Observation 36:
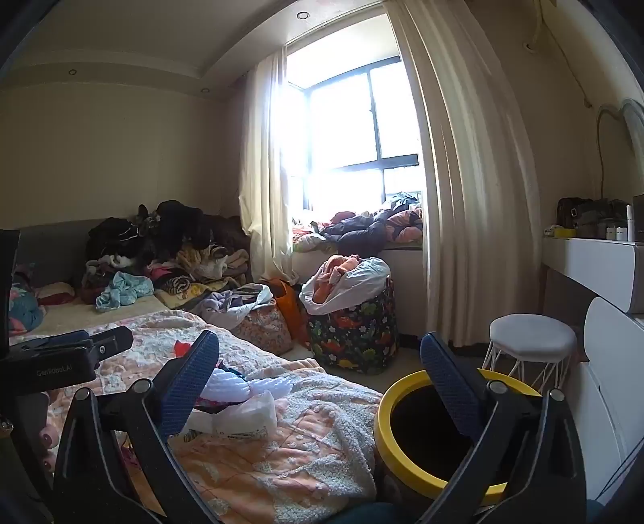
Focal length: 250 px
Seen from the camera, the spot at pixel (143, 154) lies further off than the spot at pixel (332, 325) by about 0.66 metres.
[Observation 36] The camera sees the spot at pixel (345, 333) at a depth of 1.22 metres.
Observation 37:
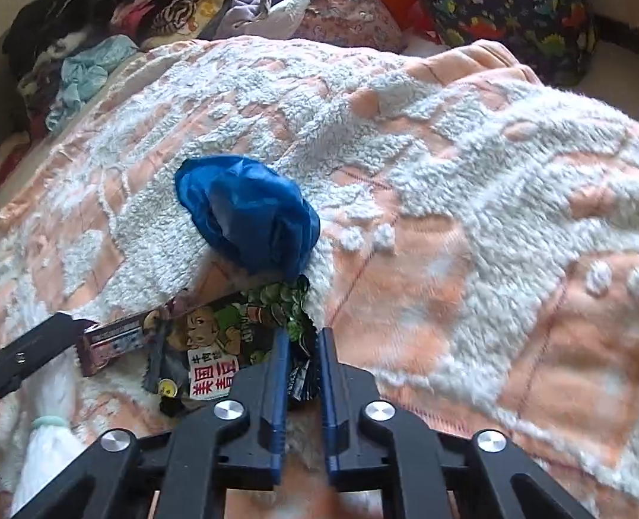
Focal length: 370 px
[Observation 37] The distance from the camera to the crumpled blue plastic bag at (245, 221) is 0.13 metres.
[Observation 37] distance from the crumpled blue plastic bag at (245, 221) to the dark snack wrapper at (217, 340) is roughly 0.05 metres
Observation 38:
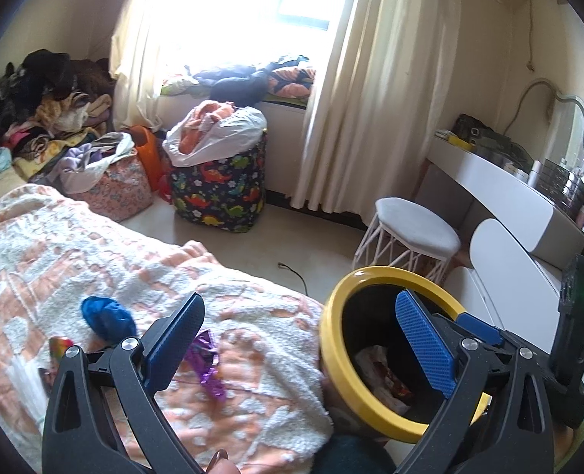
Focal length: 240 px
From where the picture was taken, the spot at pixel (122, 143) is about 0.99 metres away.
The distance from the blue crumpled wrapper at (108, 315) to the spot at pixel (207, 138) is 0.91 metres.
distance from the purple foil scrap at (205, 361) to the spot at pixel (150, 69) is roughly 1.64 metres
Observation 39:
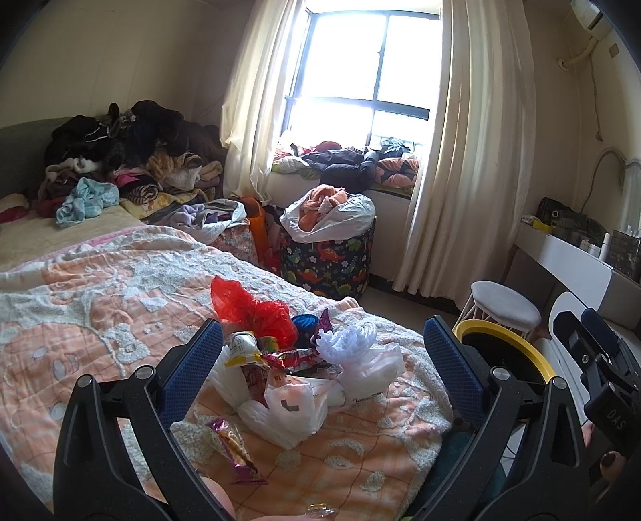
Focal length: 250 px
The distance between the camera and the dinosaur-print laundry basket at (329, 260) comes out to 1.24 metres.
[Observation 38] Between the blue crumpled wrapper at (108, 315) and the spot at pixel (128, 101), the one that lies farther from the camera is the spot at pixel (128, 101).
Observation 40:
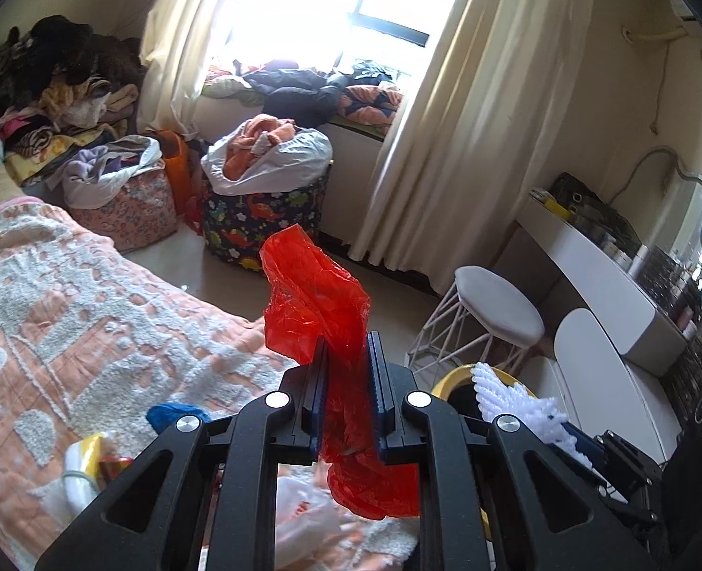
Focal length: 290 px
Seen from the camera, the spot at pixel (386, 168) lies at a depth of 1.10 metres.
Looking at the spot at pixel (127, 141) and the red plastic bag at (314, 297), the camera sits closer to the red plastic bag at (314, 297).
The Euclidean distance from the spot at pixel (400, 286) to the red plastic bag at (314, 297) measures 1.43 metres.
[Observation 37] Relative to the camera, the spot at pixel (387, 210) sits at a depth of 0.15 metres.
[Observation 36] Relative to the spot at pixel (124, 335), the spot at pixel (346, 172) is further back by 2.28 metres.
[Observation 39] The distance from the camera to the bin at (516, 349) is 0.38 metres.
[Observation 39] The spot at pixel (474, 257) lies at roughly 1.23 metres from the camera.
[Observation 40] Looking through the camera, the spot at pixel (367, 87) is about 1.12 metres away.
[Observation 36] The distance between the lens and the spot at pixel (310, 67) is 2.16 metres.
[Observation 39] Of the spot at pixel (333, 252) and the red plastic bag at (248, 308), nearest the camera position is the red plastic bag at (248, 308).
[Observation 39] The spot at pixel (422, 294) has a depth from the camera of 1.39 metres.
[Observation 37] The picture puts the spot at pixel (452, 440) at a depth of 0.07 metres.
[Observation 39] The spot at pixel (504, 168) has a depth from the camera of 0.99 metres.
